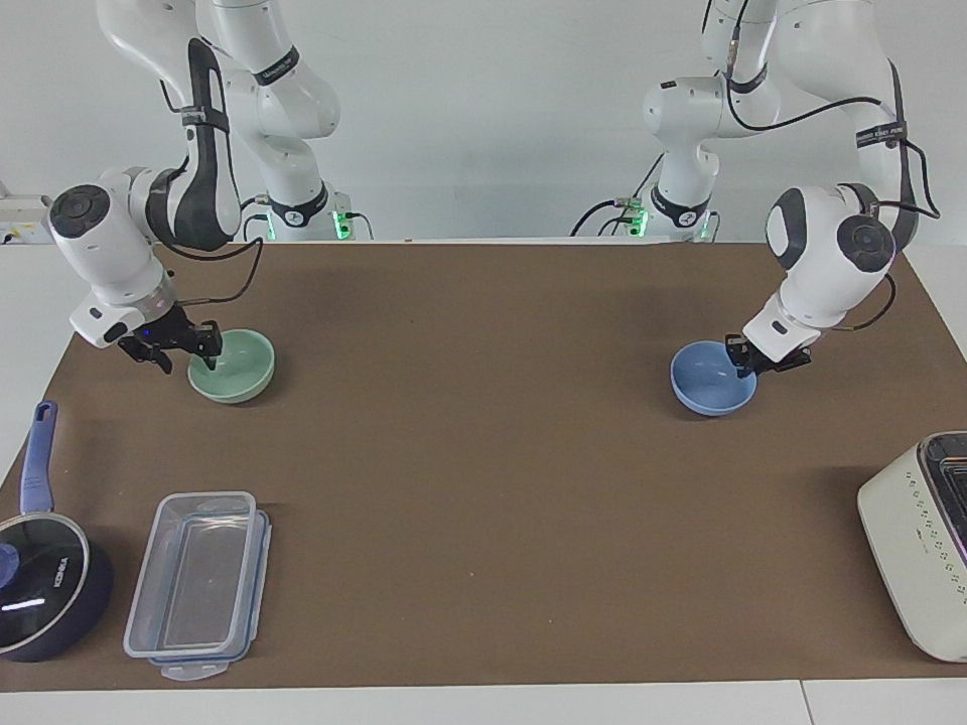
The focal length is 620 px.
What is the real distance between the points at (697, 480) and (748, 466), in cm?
8.7
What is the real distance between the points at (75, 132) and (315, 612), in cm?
156.9
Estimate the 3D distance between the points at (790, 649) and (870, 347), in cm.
58.4
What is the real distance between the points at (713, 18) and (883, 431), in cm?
73.7
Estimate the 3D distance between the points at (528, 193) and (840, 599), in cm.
143.1
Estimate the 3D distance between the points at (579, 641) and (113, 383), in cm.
85.2
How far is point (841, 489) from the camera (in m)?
0.951
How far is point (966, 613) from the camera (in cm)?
72.3
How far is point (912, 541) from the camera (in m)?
0.801
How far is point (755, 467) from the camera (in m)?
0.966
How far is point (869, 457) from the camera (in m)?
0.983
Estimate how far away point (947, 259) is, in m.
1.257
